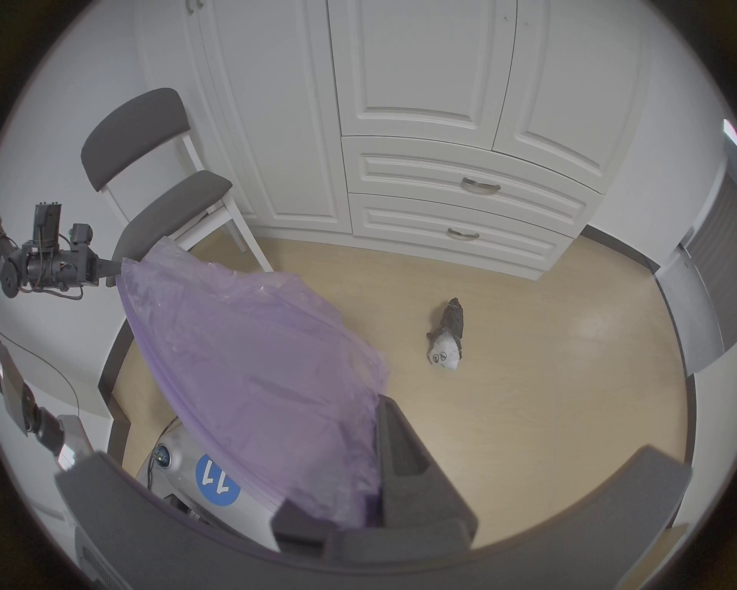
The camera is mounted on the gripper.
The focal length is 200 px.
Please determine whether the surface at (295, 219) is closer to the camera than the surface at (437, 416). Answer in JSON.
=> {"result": false}
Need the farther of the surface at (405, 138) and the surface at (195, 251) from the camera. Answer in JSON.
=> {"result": "surface at (195, 251)"}
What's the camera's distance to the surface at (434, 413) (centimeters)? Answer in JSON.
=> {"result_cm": 47.7}
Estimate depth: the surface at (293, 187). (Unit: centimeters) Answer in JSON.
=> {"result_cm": 63.0}
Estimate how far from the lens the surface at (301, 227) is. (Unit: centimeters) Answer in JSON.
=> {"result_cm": 79.1}
